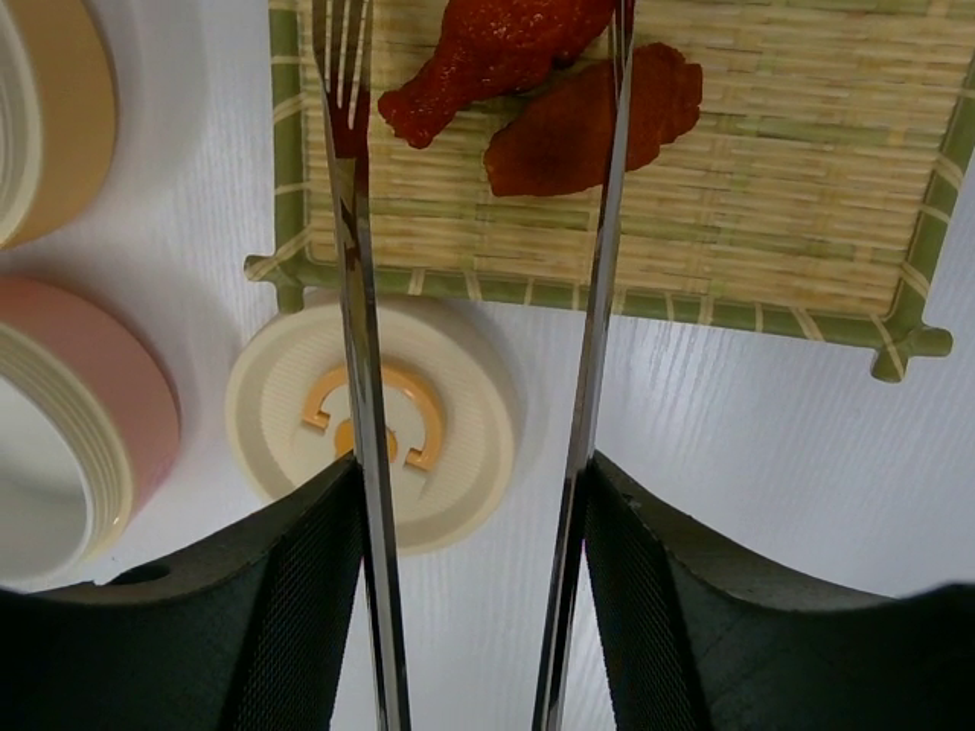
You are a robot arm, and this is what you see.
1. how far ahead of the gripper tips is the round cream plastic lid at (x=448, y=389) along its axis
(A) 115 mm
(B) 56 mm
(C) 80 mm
B
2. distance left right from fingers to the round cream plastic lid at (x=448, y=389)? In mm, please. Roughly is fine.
10 mm left
